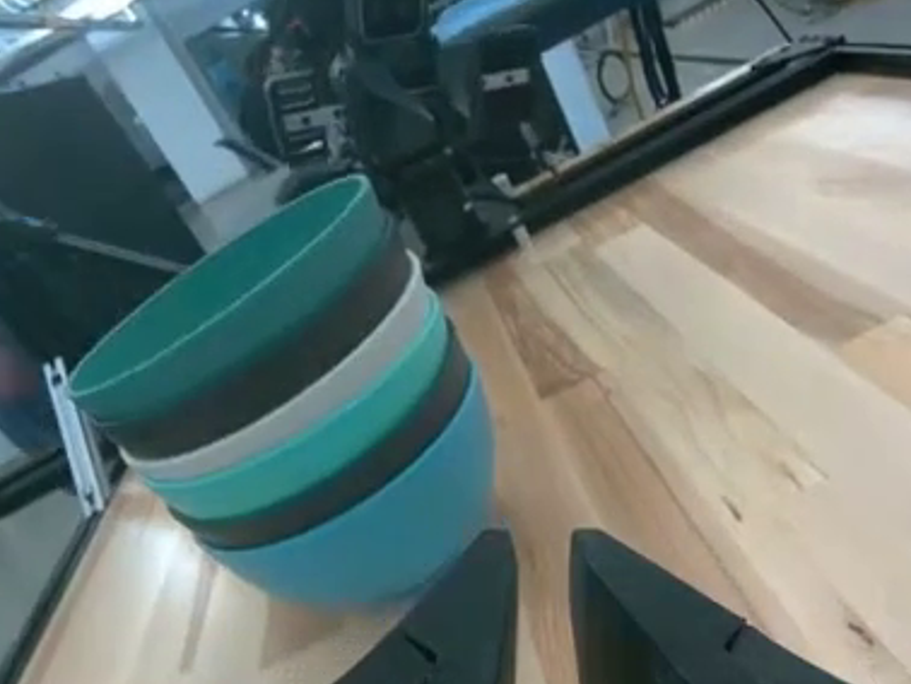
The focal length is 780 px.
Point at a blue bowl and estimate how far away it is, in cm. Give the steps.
Position in the image: (374, 552)
Endpoints: (275, 594), (492, 450)
Size in the image = sqrt((492 - 275)^2 + (594 - 450)^2) = 260 px
Real size ≈ 10.9 cm
Depth = focal length * real size / size in the image = 780 * 10.9 / 260 = 32.7 cm
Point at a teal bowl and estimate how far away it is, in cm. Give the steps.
Position in the image: (160, 374)
Endpoints: (78, 405), (379, 210)
Size in the image = sqrt((379 - 78)^2 + (405 - 210)^2) = 359 px
Real size ≈ 13.1 cm
Depth = focal length * real size / size in the image = 780 * 13.1 / 359 = 28.5 cm
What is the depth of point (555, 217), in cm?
71.3
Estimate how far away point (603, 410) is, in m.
0.418
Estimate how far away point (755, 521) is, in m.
0.304
